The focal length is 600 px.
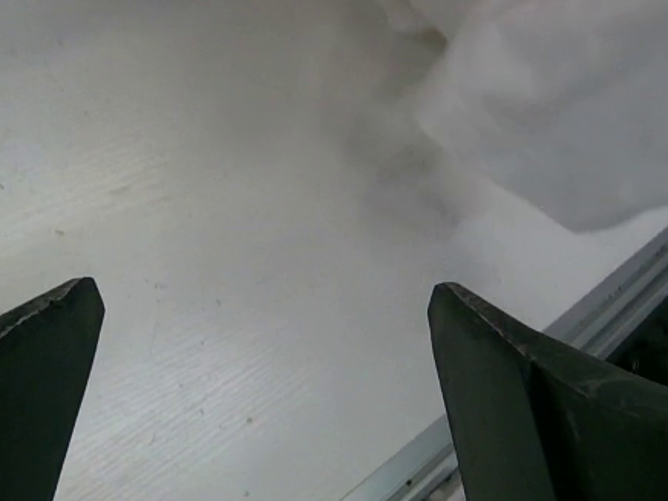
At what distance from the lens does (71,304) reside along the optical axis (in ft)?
0.424

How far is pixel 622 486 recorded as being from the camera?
0.223 ft

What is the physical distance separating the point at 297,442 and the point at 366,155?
0.184 meters

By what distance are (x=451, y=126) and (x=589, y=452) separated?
0.258 meters

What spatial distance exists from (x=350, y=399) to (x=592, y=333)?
0.243 metres

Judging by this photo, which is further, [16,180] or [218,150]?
[218,150]

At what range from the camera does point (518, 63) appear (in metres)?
0.287

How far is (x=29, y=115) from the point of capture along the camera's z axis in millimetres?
281

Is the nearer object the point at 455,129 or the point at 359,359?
the point at 455,129

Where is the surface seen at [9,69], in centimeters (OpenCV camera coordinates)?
(-15.9, -8.9, 27.8)

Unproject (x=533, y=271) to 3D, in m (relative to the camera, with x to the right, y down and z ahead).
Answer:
(0.152, 0.016, 0.474)

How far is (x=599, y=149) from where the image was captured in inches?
12.09

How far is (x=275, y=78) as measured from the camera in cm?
36.6

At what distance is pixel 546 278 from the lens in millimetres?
481

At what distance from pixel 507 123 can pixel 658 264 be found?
357 mm

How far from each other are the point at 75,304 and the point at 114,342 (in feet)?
0.556

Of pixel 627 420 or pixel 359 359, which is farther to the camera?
pixel 359 359

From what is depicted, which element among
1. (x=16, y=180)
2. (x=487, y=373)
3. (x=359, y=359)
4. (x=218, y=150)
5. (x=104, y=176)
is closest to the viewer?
(x=487, y=373)

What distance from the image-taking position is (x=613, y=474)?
7.0 centimetres

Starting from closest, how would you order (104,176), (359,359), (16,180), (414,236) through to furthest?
(16,180) → (104,176) → (359,359) → (414,236)

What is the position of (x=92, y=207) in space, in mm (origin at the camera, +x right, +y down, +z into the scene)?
(-121, -22, 293)

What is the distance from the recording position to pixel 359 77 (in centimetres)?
40.5

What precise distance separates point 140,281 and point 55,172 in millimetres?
68
